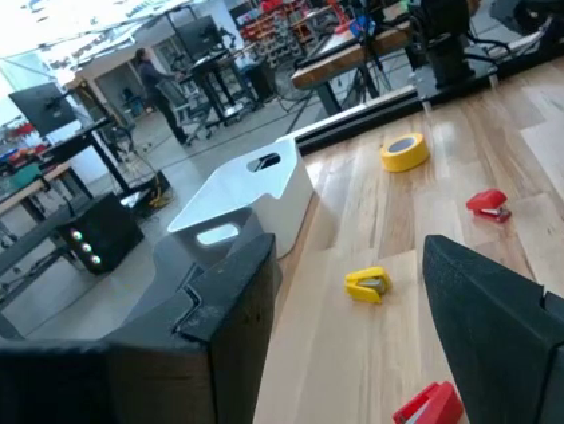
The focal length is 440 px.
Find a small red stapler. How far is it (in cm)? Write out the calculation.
Pixel: (485, 203)
Opposite edges: (472, 198), (506, 208)
Apparent size = sqrt((506 - 472)**2 + (208 - 198)**2) = 35 px
Actual size ~ 3.2 cm
Depth = focal length * actual size / apparent size = 440 * 3.2 / 35 = 40.2 cm
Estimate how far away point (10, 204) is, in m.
3.134
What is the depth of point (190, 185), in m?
3.987
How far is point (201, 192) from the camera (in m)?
0.608
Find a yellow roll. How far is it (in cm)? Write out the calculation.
Pixel: (402, 153)
Opposite edges: (382, 160), (424, 146)
Apparent size = sqrt((424 - 382)**2 + (160 - 146)**2) = 44 px
Actual size ~ 5.7 cm
Depth = focal length * actual size / apparent size = 440 * 5.7 / 44 = 57.0 cm
